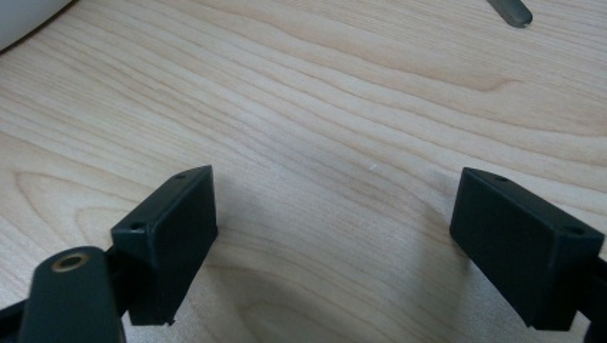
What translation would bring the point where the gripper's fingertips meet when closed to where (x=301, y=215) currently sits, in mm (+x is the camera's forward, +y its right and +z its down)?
(-4, -9, 9)

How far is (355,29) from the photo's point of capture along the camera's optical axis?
0.151m

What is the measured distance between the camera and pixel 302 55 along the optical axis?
143 mm

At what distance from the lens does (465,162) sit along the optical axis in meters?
0.117

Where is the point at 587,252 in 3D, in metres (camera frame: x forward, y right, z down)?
(0.058, 0.054, 0.015)

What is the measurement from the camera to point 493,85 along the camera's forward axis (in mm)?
133

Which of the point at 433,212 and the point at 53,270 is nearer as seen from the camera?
the point at 53,270

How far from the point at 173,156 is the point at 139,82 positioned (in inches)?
1.74

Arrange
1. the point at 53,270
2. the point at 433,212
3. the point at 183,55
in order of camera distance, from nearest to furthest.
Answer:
the point at 53,270 < the point at 433,212 < the point at 183,55

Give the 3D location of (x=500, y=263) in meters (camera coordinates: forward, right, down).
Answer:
(0.073, 0.047, 0.022)

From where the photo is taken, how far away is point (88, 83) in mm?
137

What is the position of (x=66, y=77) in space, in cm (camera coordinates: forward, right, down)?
(13.9, -10.6, -4.2)

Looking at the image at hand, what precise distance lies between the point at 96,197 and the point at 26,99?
64 mm

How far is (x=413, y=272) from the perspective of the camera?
99 mm

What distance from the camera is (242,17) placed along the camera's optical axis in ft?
0.510

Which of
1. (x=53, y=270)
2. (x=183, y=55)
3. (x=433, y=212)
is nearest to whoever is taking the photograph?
(x=53, y=270)

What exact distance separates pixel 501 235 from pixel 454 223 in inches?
1.22

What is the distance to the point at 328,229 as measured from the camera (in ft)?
0.348

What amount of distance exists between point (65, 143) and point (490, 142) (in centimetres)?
16.8

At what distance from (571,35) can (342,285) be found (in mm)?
161

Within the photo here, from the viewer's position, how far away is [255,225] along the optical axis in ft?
0.352

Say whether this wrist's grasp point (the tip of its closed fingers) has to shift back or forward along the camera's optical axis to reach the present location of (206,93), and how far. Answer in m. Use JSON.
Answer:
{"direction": "forward", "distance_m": 0.021}

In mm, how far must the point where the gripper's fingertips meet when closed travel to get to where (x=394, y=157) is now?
29

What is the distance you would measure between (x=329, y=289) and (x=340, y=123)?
6.3 centimetres

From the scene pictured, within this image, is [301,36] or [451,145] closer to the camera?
[451,145]

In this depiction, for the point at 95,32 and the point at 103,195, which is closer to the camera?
the point at 103,195

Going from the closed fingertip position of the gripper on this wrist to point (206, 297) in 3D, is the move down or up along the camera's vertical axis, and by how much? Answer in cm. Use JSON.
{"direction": "down", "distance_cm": 3.3}
